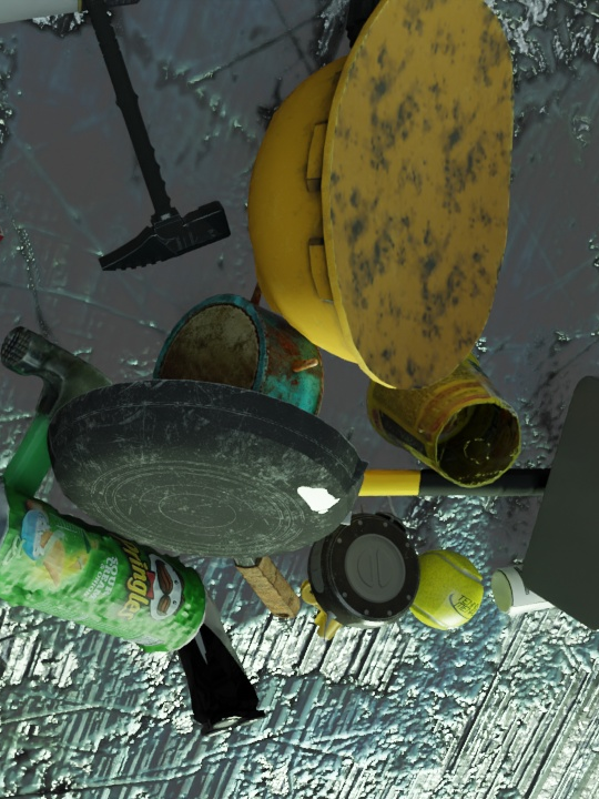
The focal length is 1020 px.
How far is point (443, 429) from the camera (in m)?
0.723
